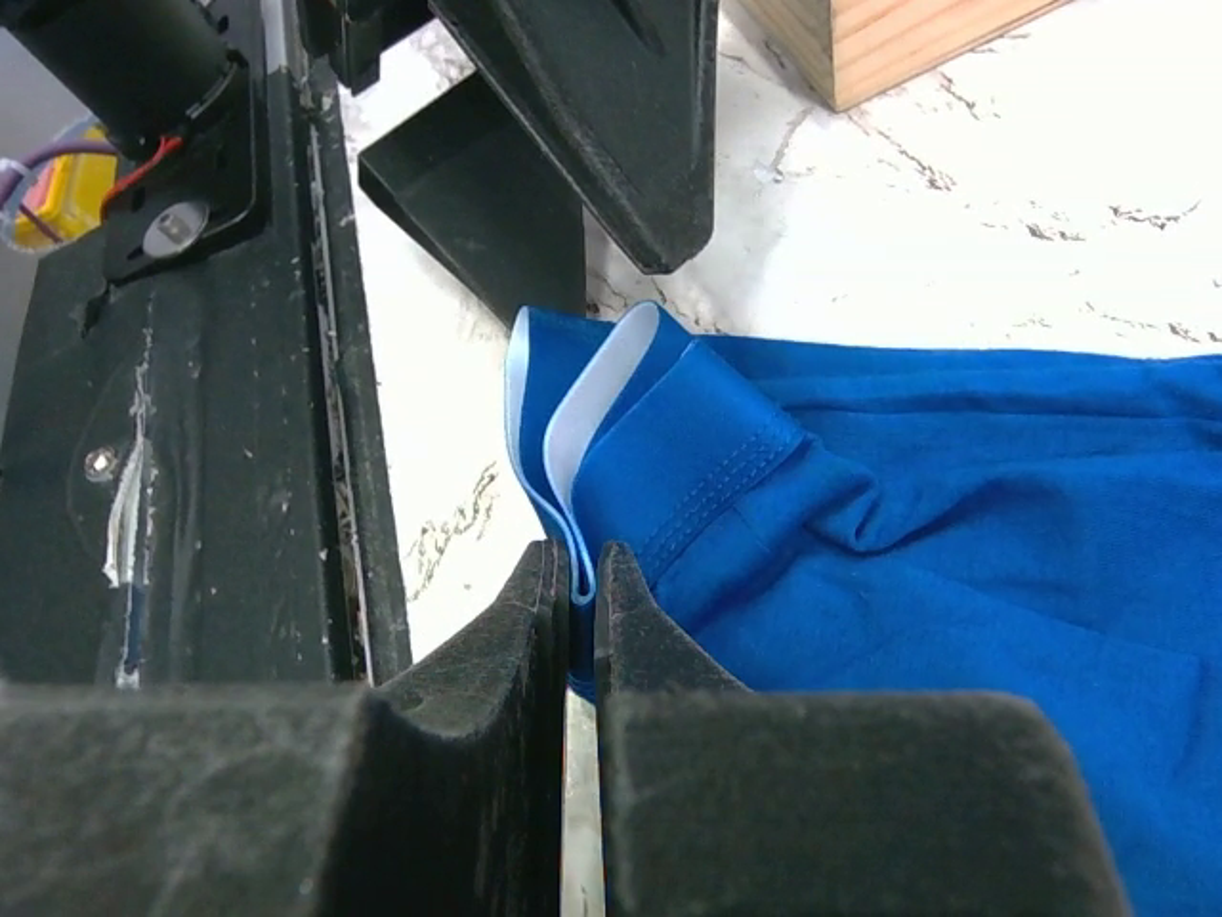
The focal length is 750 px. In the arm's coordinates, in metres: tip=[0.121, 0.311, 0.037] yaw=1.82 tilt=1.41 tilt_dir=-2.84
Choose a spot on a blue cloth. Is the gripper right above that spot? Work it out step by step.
Blue cloth: pixel (850, 516)
Where the gripper would land: (587, 561)
Offset right in the picture ≈ 0.052 m
Offset up in the picture ≈ 0.007 m
Picture right, in the arm's axes = (cos(yaw), sin(yaw)) = (cos(1.82), sin(1.82)) = (-0.247, 0.969)
Picture up, in the arm's axes = (-sin(yaw), cos(yaw)) = (-0.969, -0.247)
Move = offset right × picture right + offset up × picture up = 0.052 × (-0.247, 0.969) + 0.007 × (-0.969, -0.247) = (-0.020, 0.049) m
New position = tip + move = (0.121, 0.311) + (-0.020, 0.049) = (0.101, 0.360) m
Distance to move = √((-0.020)² + 0.049²) = 0.053 m
Lined up (within 0.02 m)? 0.053 ≥ 0.02, so no
